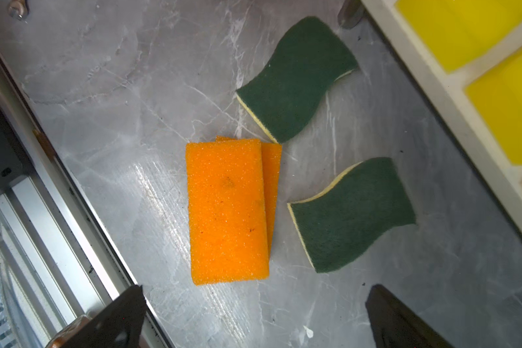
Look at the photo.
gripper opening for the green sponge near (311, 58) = 2.5 inches.
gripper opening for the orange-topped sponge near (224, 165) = 2.5 inches.
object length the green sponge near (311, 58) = 4.5 inches.
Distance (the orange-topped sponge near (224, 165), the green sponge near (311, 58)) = 5.2 inches.
